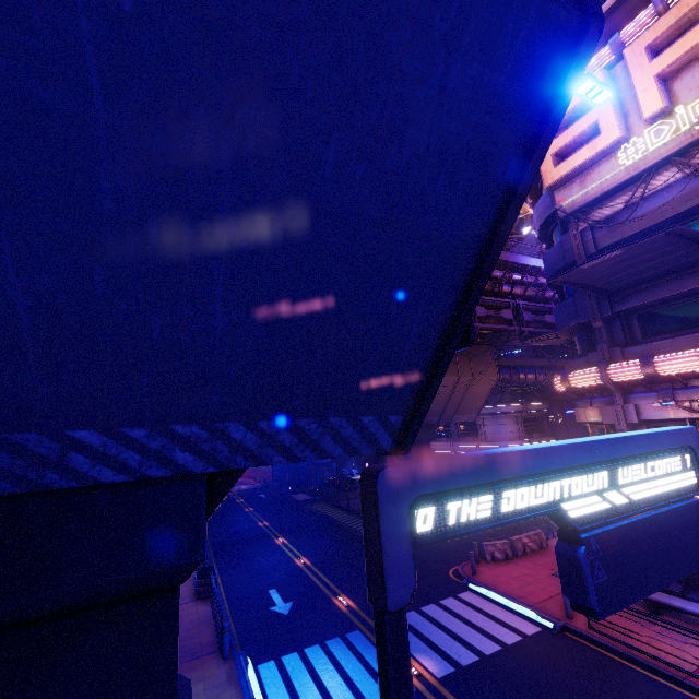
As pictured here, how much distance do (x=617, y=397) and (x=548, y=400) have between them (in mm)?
33840

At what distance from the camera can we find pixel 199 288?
2855 millimetres

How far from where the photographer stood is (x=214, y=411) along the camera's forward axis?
11.7 ft

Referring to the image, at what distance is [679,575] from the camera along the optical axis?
4055 mm

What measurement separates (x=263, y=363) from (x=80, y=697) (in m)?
3.84

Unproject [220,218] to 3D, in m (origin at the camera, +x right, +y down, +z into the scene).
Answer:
(-0.98, -0.99, 2.64)

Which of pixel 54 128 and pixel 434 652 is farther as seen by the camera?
pixel 434 652

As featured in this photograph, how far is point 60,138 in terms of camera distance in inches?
82.7

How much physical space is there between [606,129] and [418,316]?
658 inches

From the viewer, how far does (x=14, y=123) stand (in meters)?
2.00

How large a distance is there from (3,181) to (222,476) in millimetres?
3818

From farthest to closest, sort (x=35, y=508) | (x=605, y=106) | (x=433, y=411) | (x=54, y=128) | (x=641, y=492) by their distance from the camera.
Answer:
1. (x=433, y=411)
2. (x=605, y=106)
3. (x=641, y=492)
4. (x=35, y=508)
5. (x=54, y=128)

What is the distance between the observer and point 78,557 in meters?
3.44

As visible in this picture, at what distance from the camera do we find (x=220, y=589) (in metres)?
18.0

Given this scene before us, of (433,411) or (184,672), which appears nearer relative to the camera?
(184,672)

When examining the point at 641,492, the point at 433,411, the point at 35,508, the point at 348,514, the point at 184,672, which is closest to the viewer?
the point at 35,508

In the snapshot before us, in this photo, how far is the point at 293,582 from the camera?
18625 millimetres

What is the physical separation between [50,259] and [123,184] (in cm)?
74

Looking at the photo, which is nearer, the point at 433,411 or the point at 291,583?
the point at 291,583

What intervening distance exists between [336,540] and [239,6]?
92.0 ft

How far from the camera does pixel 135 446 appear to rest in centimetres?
344

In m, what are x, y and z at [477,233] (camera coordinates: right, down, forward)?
(1.30, -1.18, 3.54)

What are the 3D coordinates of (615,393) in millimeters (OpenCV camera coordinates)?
(11450, 1904, 15047)
